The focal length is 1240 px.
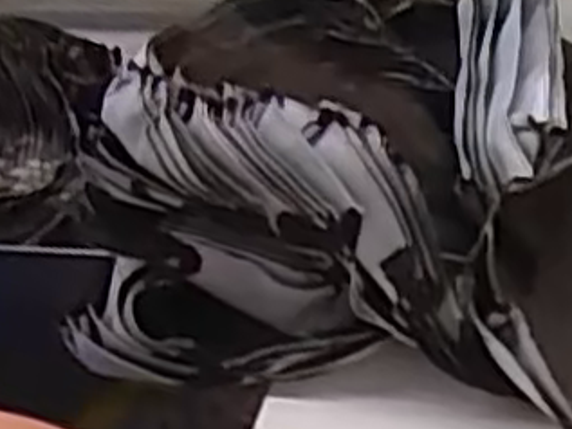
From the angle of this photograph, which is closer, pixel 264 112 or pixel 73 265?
pixel 264 112

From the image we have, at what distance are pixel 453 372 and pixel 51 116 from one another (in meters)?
0.40

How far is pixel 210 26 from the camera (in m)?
0.64

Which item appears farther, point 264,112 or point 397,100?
point 397,100

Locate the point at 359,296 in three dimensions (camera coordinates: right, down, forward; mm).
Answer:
(30, 34, 512)

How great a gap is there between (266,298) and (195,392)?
0.456ft

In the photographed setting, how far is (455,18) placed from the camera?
0.79 meters

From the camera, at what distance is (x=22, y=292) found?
0.67 meters

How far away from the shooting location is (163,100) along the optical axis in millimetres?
525

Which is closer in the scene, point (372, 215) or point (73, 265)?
point (372, 215)

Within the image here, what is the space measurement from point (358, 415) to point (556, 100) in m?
0.18

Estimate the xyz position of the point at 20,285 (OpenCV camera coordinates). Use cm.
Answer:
(-14.5, 3.9, 66.9)

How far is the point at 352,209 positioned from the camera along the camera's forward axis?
1.619ft

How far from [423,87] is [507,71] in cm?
7.2

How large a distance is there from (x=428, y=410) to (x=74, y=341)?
0.16 meters

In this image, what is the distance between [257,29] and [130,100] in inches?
5.66

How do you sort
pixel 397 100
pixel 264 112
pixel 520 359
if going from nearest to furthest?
pixel 520 359 < pixel 264 112 < pixel 397 100

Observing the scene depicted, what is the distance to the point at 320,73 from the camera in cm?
64.7

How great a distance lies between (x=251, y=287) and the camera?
545 mm

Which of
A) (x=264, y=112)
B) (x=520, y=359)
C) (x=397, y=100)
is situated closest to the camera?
(x=520, y=359)

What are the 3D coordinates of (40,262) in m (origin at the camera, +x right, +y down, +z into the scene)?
(-0.132, 0.026, 0.660)

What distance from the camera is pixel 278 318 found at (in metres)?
0.55

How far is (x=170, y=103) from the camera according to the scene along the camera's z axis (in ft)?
1.74
